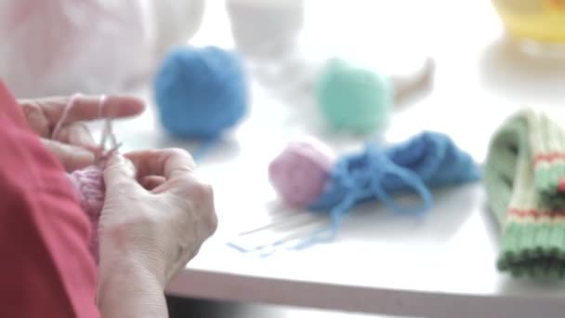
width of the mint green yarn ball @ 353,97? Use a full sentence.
The true width of the mint green yarn ball @ 353,97 is 8 cm.

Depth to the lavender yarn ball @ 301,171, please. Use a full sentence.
Along the camera's viewing axis, the lavender yarn ball @ 301,171 is 125 cm out.

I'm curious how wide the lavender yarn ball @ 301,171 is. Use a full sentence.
The physical width of the lavender yarn ball @ 301,171 comes out to 6 cm.

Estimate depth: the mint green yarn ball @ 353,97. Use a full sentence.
Seen from the camera, the mint green yarn ball @ 353,97 lies at a depth of 137 cm.

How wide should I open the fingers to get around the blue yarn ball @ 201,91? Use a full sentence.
The real width of the blue yarn ball @ 201,91 is roughly 10 cm.

